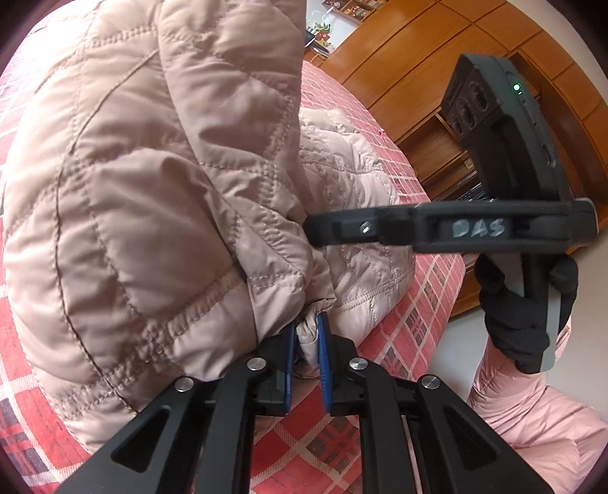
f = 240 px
What's the depth of the point at (441, 92) in this frame? Answer in mm. Reply in plain English. Answer: Seen from the camera, the point at (441, 92) lies at a depth of 1116mm.
Along the viewing direction, how far away is the point at (401, 129)? Answer in mm. Reply in plain English. Answer: The distance from the camera to the point at (401, 129) comes out to 1396mm.
How far back from the lens is the point at (451, 146)? Answer in mm. Reply in plain English. Answer: The range from the camera to the point at (451, 146) is 1371mm.
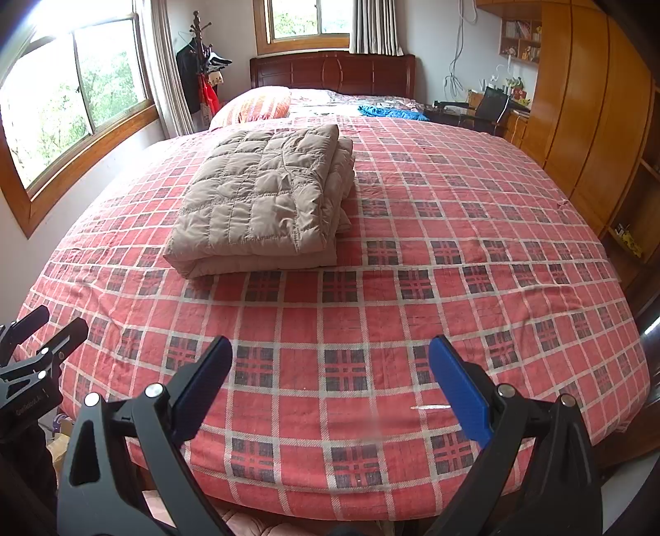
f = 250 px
What's the depth of the point at (356, 240) in this frame? Answer in mm. Reply in plain English. Answer: Seen from the camera, the point at (356, 240) lies at a depth of 338mm.
Along the viewing direction, how far away is the point at (512, 149)? Answer in mm. Reply in plain English. Answer: The distance from the camera to the point at (512, 149) comes out to 620mm.
How far back from the lens is the point at (367, 271)? Answer in mm. Reply in plain English. Answer: The range from the camera to the point at (367, 271) is 303mm.
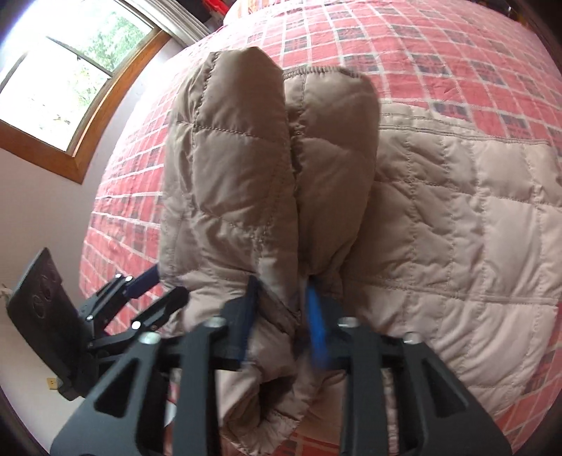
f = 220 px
What's the depth of the point at (140, 74) in this frame? Answer in mm. Reply in plain English. Answer: Seen from the camera, the point at (140, 74) lies at a depth of 970mm.
Along the viewing direction, how far away is the point at (449, 334)? Answer in mm. Reply in plain English. Answer: The distance from the camera to the point at (449, 334) comes out to 97mm.
How far back from the lens is the point at (296, 54)? Answer in mm. Reply in plain English. Answer: The range from the camera to the point at (296, 54) is 235mm.
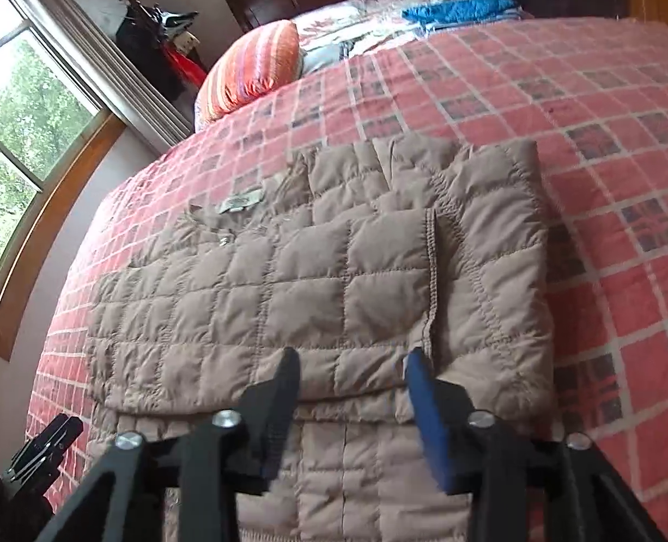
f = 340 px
What's the depth of the point at (495, 342) in this frame? Answer in mm. Reply in plain English. Answer: Seen from the camera, the point at (495, 342) lies at a depth of 163mm.
Along the viewing direction, how far away is the point at (626, 328)? Answer in mm. Reply in plain English. Answer: The distance from the camera to the point at (626, 328) comes out to 144mm.
How far back from the lens is the point at (322, 41)? Answer in mm. Reply in plain English. Answer: The range from the camera to the point at (322, 41) is 1502mm.
